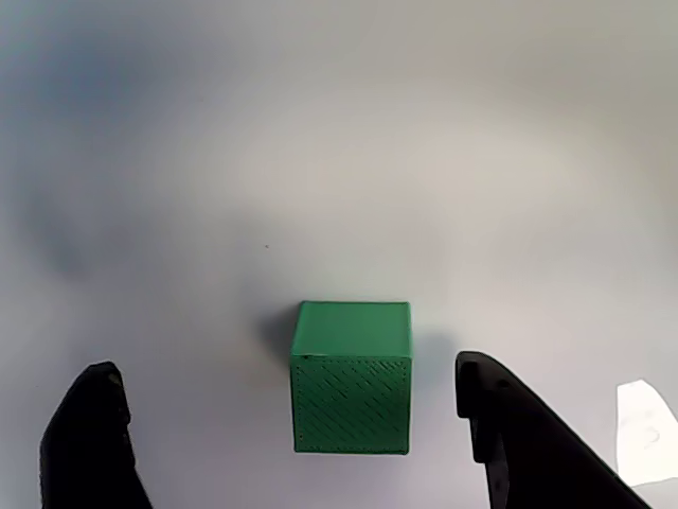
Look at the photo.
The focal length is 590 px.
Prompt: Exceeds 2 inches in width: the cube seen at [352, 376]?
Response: no

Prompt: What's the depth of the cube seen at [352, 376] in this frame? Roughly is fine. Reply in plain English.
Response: The depth is 4 inches.

